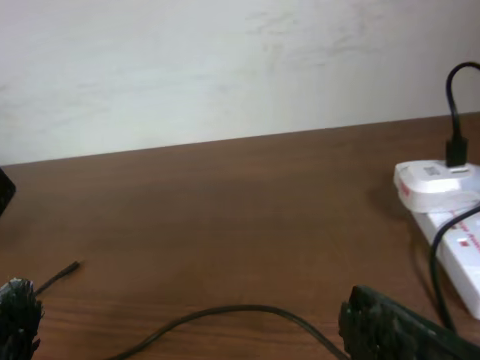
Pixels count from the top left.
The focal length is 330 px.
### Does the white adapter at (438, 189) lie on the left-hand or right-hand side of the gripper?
right

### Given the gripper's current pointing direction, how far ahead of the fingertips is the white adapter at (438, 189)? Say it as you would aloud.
twenty centimetres

